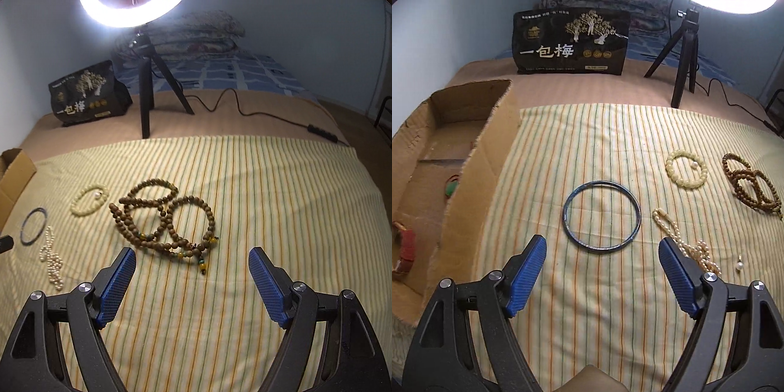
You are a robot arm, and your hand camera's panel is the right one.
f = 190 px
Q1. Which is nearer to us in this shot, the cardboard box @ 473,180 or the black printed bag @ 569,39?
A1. cardboard box

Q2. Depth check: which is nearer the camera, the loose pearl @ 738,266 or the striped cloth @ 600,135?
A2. loose pearl

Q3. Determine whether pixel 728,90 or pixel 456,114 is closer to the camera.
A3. pixel 456,114

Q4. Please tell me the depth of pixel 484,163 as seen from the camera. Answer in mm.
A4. 141

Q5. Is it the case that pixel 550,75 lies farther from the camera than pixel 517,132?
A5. Yep.

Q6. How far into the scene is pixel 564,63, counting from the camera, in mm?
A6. 303

